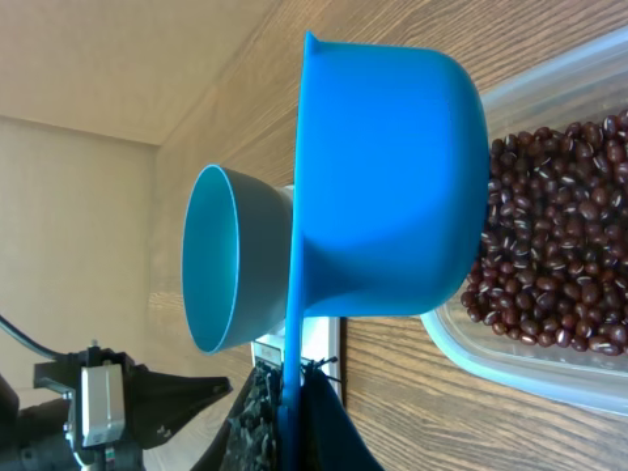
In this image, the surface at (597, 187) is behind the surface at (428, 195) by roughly 87mm.
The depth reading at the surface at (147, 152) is 1058mm.
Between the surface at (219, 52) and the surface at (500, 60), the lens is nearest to the surface at (500, 60).
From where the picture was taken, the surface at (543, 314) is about 181mm away.
